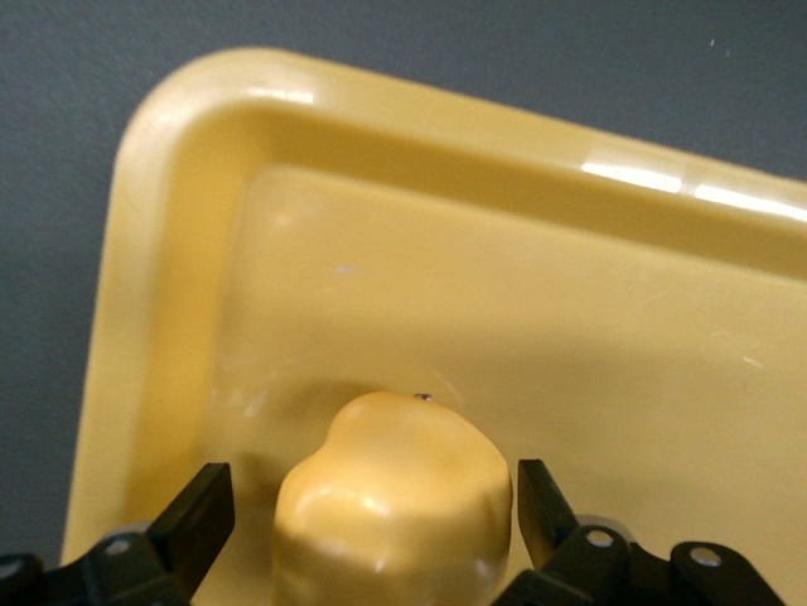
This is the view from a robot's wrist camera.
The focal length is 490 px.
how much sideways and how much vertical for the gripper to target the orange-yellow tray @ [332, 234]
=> 0.5 inches left / 3.4 inches up
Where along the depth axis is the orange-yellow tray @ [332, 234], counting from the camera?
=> Roughly 6.2 inches
